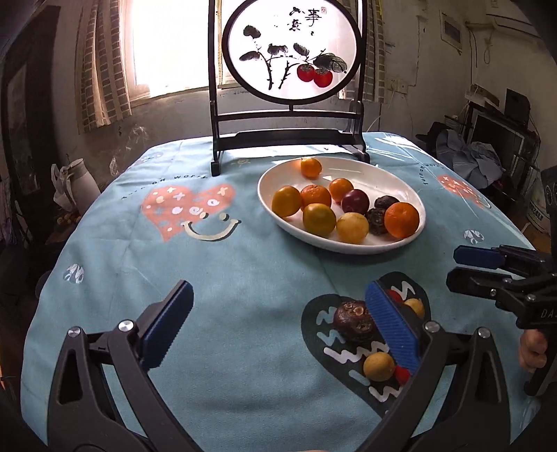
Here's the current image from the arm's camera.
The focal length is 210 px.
Can you measure the spot at (428, 265) to the desk at (243, 296)? ~8.9 in.
How far is the screen stand at (289, 139) to the spot at (257, 122)? ~25.2 in.
Determine whether the screen stand at (289, 139) is located at a distance greater than 8 in from the camera. Yes.
Quick one: depth of the desk at (243, 296)? ~7.8 in.
Determine the distance from the spot at (358, 79) to the spot at (124, 71). ~40.5 in.
Is distance camera to the spot at (395, 138) smaller than 13 in? No.
Judge whether the spot at (358, 79) lies more than 8 in away from the camera. Yes.
Distance of the spot at (272, 331) relative to the spot at (395, 138)? ~28.9 in.
